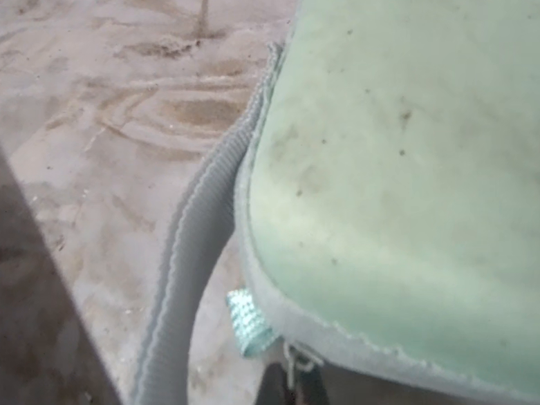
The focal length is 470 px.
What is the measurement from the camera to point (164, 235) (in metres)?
0.14

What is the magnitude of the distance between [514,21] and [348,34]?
38 millimetres

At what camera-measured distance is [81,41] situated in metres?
0.17

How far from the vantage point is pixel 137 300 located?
13.5cm

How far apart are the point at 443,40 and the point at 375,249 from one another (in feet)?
0.15

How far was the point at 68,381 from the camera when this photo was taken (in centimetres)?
13.3

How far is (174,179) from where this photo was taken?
0.14m

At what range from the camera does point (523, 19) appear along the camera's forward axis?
9.6 centimetres

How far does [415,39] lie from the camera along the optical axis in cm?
9.5

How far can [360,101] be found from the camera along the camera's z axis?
9.1cm

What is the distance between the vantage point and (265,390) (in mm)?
90

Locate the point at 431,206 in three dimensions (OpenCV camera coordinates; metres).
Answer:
(0.029, 0.000, 0.084)

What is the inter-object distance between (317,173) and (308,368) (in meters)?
0.04

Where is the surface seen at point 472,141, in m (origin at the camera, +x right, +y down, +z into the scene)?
(0.039, -0.011, 0.088)

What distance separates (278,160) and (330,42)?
28mm

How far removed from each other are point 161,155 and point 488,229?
100 mm

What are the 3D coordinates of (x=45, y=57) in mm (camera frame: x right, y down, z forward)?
(-85, -52, 175)
